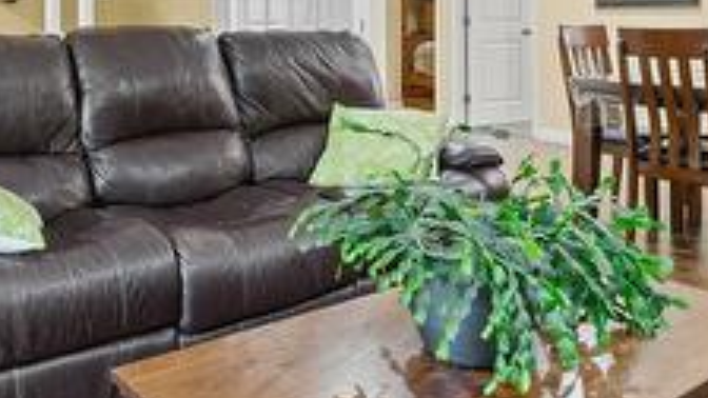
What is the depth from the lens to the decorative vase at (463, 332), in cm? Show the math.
Opposite edges: (455, 285), (455, 367)
Actual size across the view: about 13.2 cm
Size in the image = 367 - 285 = 82 px
Focal length: about 810 px
Depth = focal length * actual size / size in the image = 810 * 13.2 / 82 = 130.4 cm
